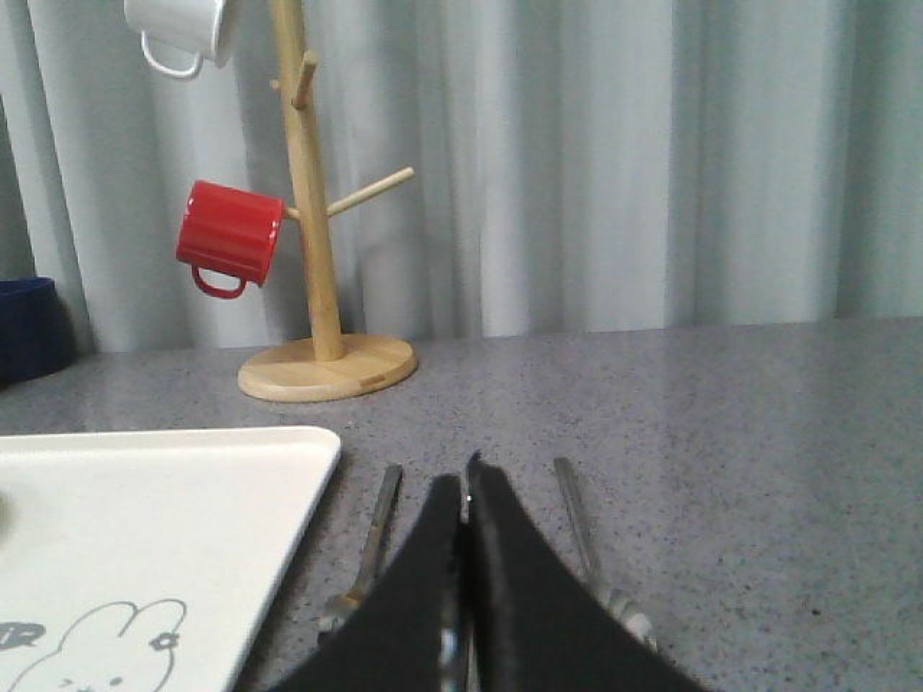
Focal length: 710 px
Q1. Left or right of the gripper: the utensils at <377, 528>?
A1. left

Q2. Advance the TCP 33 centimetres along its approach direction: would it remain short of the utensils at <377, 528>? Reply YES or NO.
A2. NO

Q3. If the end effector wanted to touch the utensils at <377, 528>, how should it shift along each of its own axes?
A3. 4.5 centimetres to the left, 14.8 centimetres down and 20.2 centimetres forward

